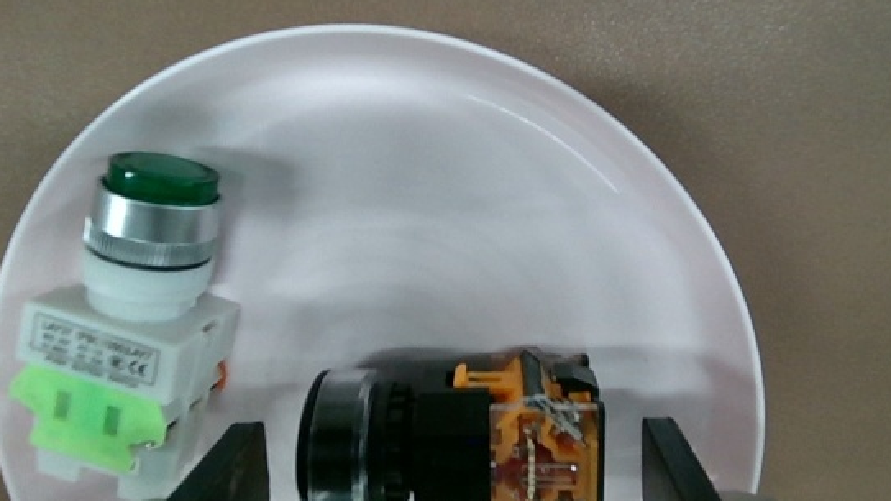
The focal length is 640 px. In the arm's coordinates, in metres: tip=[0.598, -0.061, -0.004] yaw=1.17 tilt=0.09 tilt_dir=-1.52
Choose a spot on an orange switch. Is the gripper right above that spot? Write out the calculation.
Orange switch: at (450, 454)
Where the gripper would land: (454, 430)
Error right in the image ≈ 0.003 m
Error up in the image ≈ 0.008 m (measured in the arm's xy plane; from this camera angle, the point appears below the landing spot)
Image right, in the arm's axes = (cos(yaw), sin(yaw)) = (cos(1.17), sin(1.17)) = (0.390, 0.921)
Image up, in the arm's axes = (-sin(yaw), cos(yaw)) = (-0.921, 0.390)
Move = error right * image right + error up * image up = 0.003 * (0.390, 0.921) + 0.008 * (-0.921, 0.390) = (-0.006, 0.006) m
Goal = tip + move = (0.598, -0.061) + (-0.006, 0.006) = (0.592, -0.055) m
Distance to move = sqrt((-0.006)^2 + 0.006^2) = 0.008 m
Lined up (within 0.02 m)? 0.008 < 0.02, so yes
